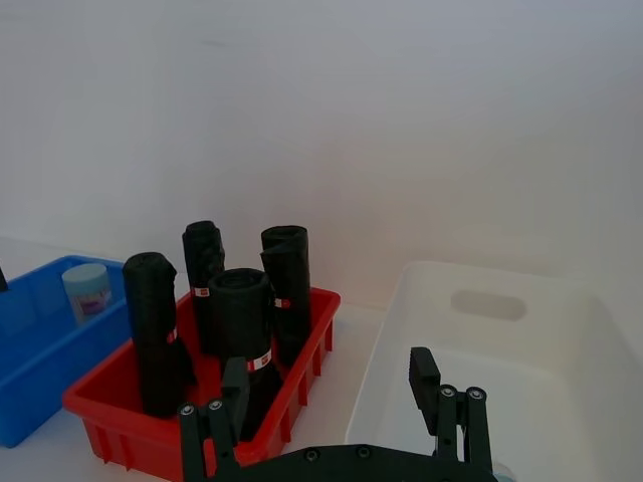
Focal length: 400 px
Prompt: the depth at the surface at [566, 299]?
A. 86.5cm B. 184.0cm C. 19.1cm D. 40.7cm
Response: D

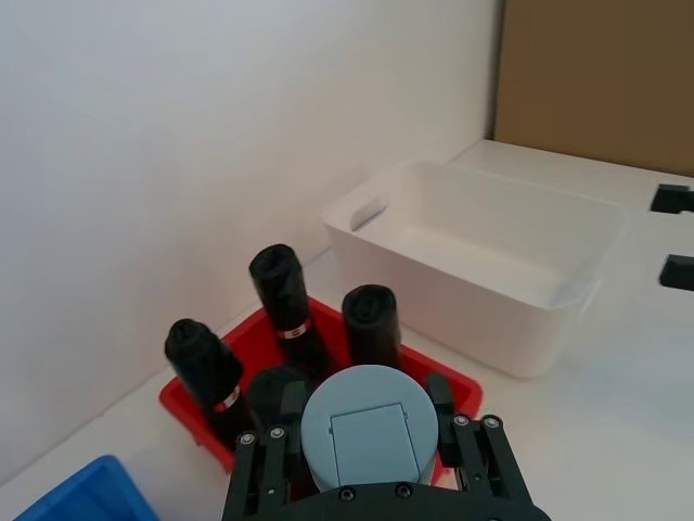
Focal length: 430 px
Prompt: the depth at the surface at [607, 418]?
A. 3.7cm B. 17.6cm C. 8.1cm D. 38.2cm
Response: D

